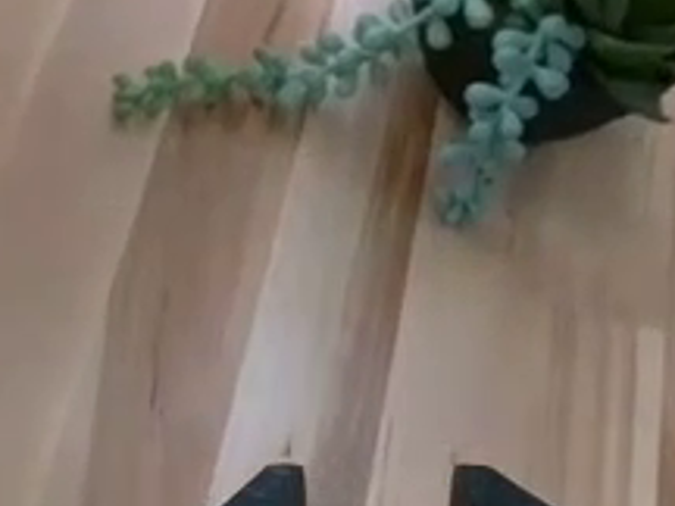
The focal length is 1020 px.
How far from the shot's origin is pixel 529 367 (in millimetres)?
318

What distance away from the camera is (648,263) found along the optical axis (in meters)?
0.348

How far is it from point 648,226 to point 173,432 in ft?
0.591

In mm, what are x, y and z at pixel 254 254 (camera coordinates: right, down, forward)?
(-26, 1, 317)

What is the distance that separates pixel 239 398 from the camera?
0.293 m

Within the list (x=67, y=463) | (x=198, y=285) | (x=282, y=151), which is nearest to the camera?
(x=67, y=463)

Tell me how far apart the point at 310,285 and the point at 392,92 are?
8.4 centimetres

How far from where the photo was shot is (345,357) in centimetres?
30.6

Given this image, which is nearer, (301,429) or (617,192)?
(301,429)

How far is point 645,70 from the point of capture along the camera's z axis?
0.970 ft

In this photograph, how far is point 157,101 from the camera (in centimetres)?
33.4

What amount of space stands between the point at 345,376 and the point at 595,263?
3.88 inches

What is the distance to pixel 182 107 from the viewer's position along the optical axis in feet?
1.110

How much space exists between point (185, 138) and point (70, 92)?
4.1 centimetres

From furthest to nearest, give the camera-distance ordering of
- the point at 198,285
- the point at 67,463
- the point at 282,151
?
the point at 282,151, the point at 198,285, the point at 67,463

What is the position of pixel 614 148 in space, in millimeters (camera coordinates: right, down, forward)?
(98, -37, 370)

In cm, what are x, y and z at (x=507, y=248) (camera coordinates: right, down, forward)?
(5.6, -0.1, 33.9)

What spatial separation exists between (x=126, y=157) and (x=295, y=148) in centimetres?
5.6

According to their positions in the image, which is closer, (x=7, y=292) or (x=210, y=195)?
(x=7, y=292)

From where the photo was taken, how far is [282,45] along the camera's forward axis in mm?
361

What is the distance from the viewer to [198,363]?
0.295 metres

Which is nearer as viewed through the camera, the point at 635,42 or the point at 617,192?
the point at 635,42

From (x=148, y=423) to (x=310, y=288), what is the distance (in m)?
0.067
